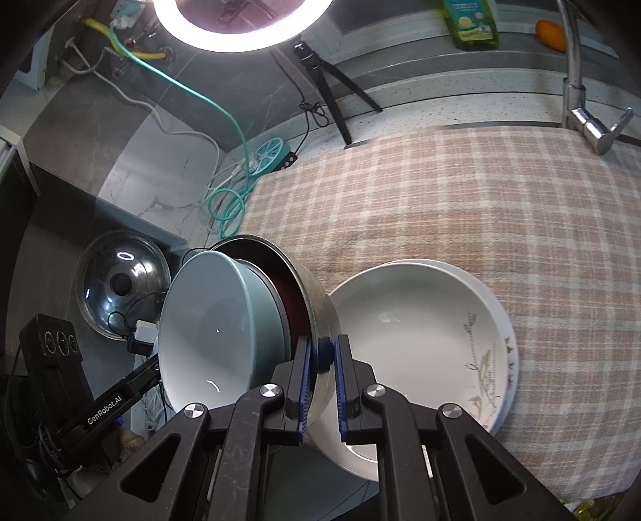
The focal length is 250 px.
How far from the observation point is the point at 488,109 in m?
0.265

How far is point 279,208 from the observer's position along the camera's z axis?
40.1cm

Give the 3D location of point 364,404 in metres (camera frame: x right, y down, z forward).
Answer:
(0.014, 0.041, 0.074)

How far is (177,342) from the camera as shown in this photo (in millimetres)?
150

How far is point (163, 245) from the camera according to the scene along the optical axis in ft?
2.042

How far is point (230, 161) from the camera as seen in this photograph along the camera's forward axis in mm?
636

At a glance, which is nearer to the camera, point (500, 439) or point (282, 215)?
point (500, 439)

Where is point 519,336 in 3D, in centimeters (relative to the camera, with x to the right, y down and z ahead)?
(17.4, 5.1, 16.2)

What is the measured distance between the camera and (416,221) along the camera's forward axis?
0.254 metres

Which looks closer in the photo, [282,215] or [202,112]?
[282,215]

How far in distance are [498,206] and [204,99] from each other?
18.10 inches

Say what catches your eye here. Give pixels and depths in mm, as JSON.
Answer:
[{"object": "steel bowl", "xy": [316, 297], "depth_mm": 128}, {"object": "wide white plate", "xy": [424, 333], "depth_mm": 192}, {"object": "blue-green bowl", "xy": [208, 325], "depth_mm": 148}, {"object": "round steel pot lid", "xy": [119, 285], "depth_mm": 475}]

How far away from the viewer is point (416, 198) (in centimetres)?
26.2

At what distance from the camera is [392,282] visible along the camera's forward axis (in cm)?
20.5

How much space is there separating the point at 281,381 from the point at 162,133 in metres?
0.680

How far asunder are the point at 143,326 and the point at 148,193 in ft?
1.034

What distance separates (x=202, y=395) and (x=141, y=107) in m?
0.685
